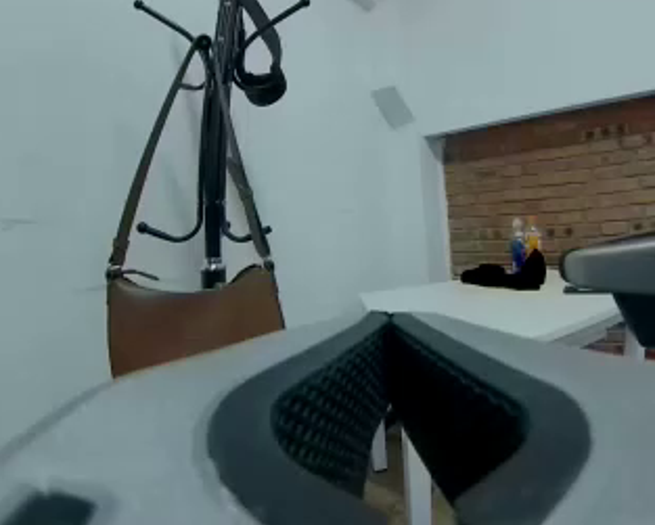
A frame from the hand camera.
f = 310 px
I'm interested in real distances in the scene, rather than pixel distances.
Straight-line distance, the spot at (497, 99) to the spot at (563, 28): 43.0 centimeters.
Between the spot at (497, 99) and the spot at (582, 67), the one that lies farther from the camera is the spot at (497, 99).
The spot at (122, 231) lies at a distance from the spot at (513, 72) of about 142.5 centimeters.
